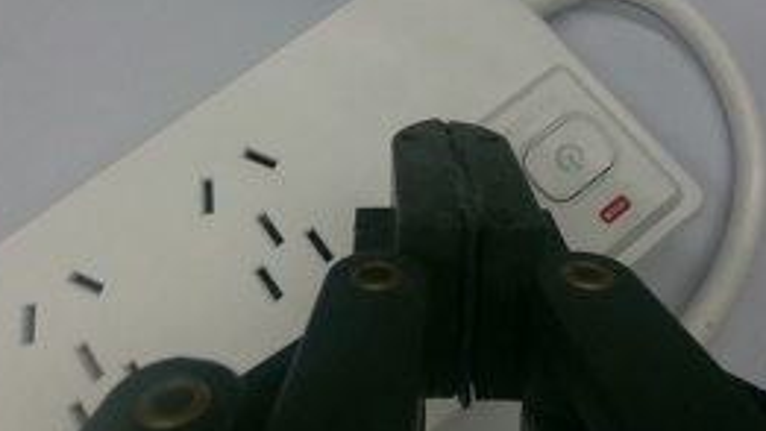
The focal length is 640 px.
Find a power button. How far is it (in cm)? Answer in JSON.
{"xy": [570, 156], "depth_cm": 13.6}
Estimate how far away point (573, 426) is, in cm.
6.4
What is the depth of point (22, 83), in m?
0.179
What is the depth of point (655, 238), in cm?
13.0
